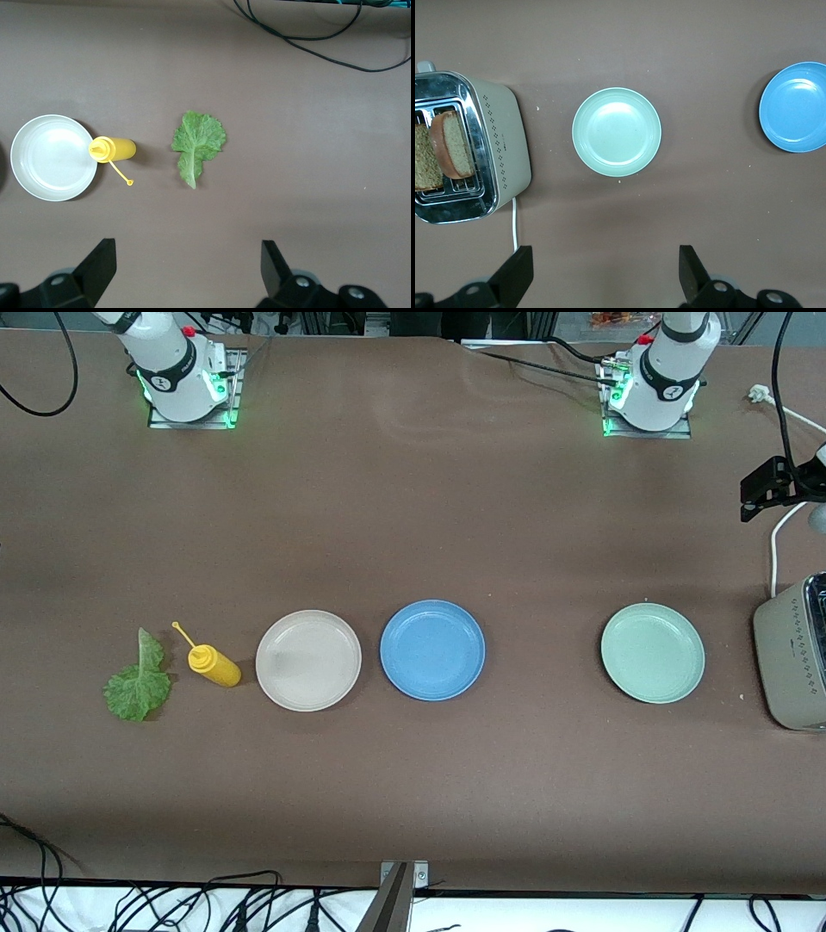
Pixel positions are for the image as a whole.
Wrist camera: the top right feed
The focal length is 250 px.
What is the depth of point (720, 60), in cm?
55.4
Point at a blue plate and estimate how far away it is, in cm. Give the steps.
Location: (794, 108)
Edge pixels: (792, 65), (792, 152)
Span in the image = 152 - 65 = 87 px
True span ≈ 19.4 cm
Depth = focal length × true span / span in the image = 250 × 19.4 / 87 = 55.7 cm
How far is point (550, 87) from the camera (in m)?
0.562
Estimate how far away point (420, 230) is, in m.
0.613
